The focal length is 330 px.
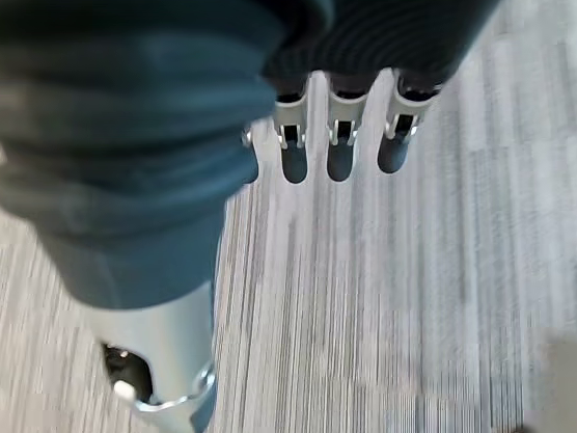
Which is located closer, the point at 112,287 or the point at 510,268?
the point at 112,287

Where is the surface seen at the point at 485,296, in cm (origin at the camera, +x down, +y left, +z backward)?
(12.9, -31.6, -53.0)

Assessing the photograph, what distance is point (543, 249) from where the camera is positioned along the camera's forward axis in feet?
1.666

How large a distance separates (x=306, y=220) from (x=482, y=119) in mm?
373

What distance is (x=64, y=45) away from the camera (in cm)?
3.7

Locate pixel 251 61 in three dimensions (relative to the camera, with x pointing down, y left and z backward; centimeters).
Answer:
(-2.2, 0.5, -4.9)

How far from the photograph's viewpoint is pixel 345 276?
66.4 cm

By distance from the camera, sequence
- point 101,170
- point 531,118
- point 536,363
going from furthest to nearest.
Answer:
point 531,118, point 536,363, point 101,170

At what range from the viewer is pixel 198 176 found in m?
0.049

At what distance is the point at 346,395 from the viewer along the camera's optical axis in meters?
0.607

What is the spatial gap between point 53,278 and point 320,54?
5.822 ft

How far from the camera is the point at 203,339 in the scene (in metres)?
0.065

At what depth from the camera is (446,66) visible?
7.7 centimetres

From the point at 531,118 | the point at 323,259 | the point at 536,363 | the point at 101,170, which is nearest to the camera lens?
the point at 101,170

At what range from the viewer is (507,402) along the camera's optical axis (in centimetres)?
48.2

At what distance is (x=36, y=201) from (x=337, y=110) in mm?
121

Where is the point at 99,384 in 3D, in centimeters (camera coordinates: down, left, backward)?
(57.8, 65.1, -106.5)

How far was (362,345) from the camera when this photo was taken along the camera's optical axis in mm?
612

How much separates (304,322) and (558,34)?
67.3 centimetres

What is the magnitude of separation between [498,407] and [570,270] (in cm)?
22.9

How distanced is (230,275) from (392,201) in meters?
0.440

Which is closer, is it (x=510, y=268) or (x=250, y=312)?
(x=510, y=268)

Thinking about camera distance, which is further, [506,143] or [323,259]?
[323,259]
